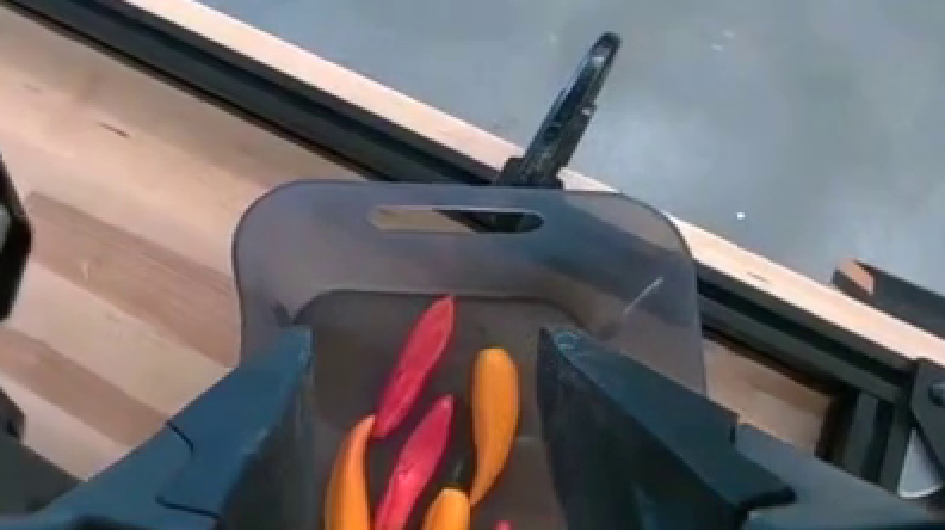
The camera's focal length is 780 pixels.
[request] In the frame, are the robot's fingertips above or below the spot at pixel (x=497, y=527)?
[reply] In the frame, the robot's fingertips are above the spot at pixel (x=497, y=527).
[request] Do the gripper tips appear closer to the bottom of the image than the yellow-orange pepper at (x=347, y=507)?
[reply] No.
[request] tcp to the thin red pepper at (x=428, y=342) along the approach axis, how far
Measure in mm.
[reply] 162 mm in the pointing direction.
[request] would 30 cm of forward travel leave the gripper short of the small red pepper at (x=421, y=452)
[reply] No.
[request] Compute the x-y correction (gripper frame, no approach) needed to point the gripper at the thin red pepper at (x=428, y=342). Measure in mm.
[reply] The sideways and vertical offset from the gripper's axis to the thin red pepper at (x=428, y=342) is 10 mm to the right and 88 mm down.
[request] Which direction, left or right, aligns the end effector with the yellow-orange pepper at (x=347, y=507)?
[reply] Left, I think.
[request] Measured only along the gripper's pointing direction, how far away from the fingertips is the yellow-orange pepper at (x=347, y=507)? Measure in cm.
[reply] About 12.1 cm along the axis.
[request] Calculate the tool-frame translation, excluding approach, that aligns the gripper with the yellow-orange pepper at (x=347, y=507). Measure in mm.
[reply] The gripper should go 20 mm to the left and 130 mm down.
